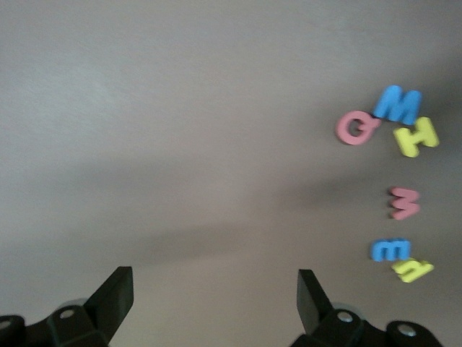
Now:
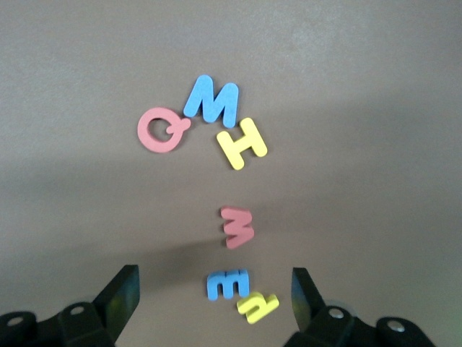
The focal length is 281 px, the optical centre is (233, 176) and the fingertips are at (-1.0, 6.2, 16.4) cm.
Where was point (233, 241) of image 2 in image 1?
[400, 214]
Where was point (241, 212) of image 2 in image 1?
[409, 191]
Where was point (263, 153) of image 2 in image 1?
[435, 144]
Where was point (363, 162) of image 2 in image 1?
out of view
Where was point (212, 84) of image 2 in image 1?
[399, 92]
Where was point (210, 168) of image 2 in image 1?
[389, 155]
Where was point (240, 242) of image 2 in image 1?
[405, 215]
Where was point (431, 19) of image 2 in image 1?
out of view
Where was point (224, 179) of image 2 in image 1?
[400, 164]
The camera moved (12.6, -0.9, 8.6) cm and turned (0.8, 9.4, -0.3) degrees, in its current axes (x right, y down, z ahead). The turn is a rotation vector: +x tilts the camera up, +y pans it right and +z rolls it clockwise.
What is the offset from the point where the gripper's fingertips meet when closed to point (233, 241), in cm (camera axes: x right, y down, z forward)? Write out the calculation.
Same point in image 1: (400, 214)
Lens distortion: small
Without the rotation = (400, 214) rotated by (-0.8, -9.4, 0.3) degrees = (343, 216)
Parallax in x = 343 - 233 = 110 px
Pixels from centre = 343 - 233 = 110 px
Depth = (focal length * move right - pixels from centre * move ahead) / parallax = (281 * 12.6 - 110 * 8.6) / 110 = (3540.6 - 946) / 110 = 2594.6 / 110 = 23.6 cm
Right of the camera = (x - centre x) * depth / focal length = (233 - 233) * 23.6 / 281 = 0.0 cm
Down from the camera = (y - centre y) * depth / focal length = (241 - 176) * 23.6 / 281 = 5.5 cm
Offset = (right, down, depth) - fingertips = (0.0, 5.5, 23.6) - (-1.0, 6.2, 16.4) = (1.0, -0.7, 7.2) cm
Between the fingers? no
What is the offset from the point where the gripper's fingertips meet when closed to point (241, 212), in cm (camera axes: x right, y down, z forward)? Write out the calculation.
Same point in image 1: (409, 191)
Lens distortion: small
Without the rotation = (409, 191) rotated by (-0.8, -9.4, 0.3) degrees = (350, 194)
Parallax in x = 350 - 241 = 109 px
Pixels from centre = 350 - 233 = 117 px
Depth = (focal length * move right - pixels from centre * move ahead) / parallax = (281 * 12.6 - 117 * 8.6) / 109 = (3540.6 - 1006.2) / 109 = 2534.4 / 109 = 23.3 cm
Right of the camera = (x - centre x) * depth / focal length = (241 - 233) * 23.3 / 281 = 0.7 cm
Down from the camera = (y - centre y) * depth / focal length = (212 - 176) * 23.3 / 281 = 3.0 cm
Offset = (right, down, depth) - fingertips = (0.7, 3.0, 23.3) - (-1.0, 6.2, 16.4) = (1.7, -3.2, 6.9) cm
Between the fingers? no
